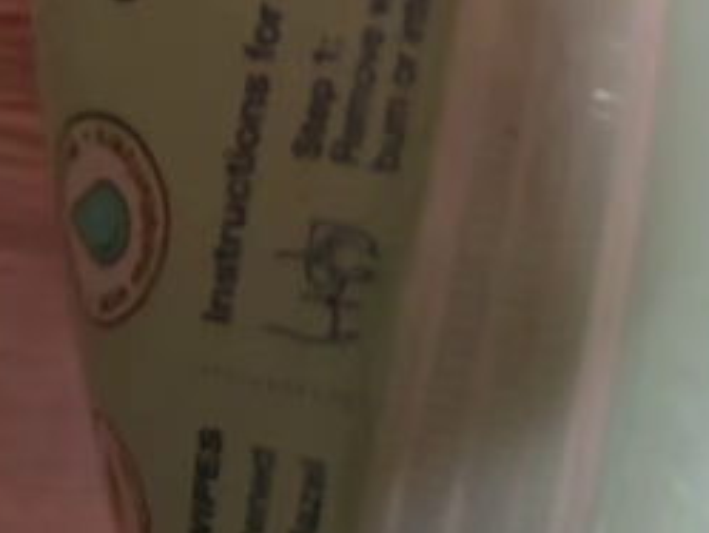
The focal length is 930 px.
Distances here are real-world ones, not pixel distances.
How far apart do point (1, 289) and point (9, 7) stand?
5.5cm

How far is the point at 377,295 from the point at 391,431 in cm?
1.1

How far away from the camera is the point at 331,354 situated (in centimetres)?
7.3

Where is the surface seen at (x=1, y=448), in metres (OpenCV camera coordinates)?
(-0.077, 0.040, 0.202)

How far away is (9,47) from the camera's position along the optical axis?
16.4 centimetres

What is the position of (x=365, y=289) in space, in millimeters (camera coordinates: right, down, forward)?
(1, 2, 75)

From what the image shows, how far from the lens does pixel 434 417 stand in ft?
0.233

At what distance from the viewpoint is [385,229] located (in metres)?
0.077

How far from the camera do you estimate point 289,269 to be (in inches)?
2.99

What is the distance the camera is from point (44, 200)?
0.580 feet

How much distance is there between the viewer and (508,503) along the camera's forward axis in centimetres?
6.9

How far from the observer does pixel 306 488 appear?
0.069 metres

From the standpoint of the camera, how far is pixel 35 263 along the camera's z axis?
0.182 metres

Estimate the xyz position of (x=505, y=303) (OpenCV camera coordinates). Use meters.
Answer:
(0.012, 0.003, 0.075)
